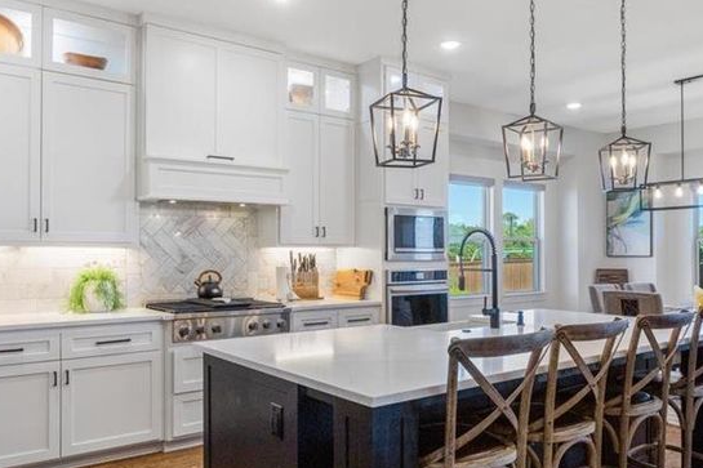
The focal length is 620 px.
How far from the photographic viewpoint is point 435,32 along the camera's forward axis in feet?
15.2

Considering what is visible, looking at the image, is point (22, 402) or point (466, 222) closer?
point (22, 402)

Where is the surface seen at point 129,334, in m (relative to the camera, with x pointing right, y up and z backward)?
(-1.41, -0.64, -3.85)

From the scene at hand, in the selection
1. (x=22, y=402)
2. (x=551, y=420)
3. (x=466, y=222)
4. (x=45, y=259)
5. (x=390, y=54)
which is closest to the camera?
(x=551, y=420)

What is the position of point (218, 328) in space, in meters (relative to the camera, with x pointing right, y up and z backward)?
(-0.90, -0.64, -4.13)

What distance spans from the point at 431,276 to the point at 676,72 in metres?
2.83

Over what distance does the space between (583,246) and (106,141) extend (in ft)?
19.6

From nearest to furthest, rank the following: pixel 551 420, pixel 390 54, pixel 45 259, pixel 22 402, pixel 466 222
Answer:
1. pixel 551 420
2. pixel 22 402
3. pixel 45 259
4. pixel 390 54
5. pixel 466 222

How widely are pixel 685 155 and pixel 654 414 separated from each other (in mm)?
5950

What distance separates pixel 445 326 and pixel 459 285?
3.59 m

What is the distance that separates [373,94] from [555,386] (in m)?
3.57

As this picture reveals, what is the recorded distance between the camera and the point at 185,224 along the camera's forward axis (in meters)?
4.67

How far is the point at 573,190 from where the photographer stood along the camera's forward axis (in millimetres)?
7885

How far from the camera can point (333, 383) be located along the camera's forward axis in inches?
76.0

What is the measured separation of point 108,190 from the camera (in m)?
4.08

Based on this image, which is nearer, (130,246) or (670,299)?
(130,246)

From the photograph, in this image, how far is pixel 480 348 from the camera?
6.11ft

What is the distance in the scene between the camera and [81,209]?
3.96 m

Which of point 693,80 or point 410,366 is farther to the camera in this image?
point 693,80

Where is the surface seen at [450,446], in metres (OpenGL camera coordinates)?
(0.30, -0.66, -1.92)

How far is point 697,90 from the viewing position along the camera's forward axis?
6.34 meters

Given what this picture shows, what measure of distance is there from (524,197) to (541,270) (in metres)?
0.91

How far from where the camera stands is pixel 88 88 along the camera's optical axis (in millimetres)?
4011
